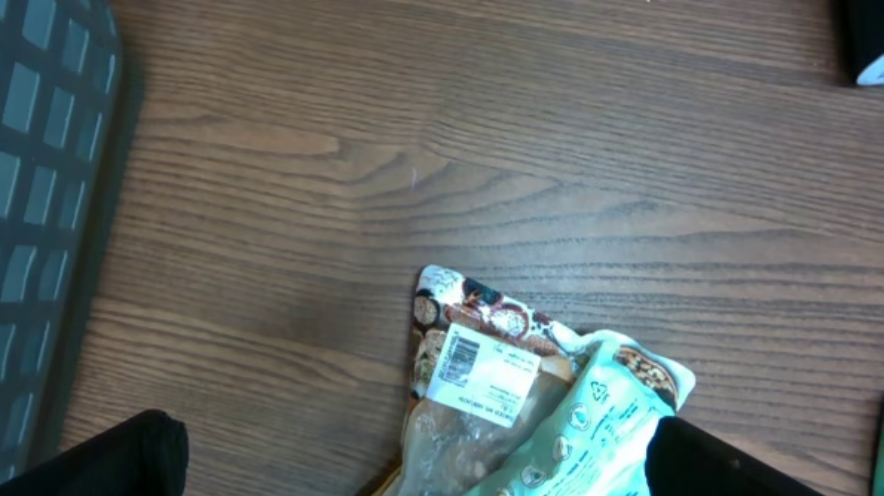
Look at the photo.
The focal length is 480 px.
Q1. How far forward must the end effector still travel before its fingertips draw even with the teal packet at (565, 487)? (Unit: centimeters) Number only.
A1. 8.3

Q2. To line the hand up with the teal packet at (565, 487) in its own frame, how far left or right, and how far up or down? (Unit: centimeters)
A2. right 7.1, down 11.5

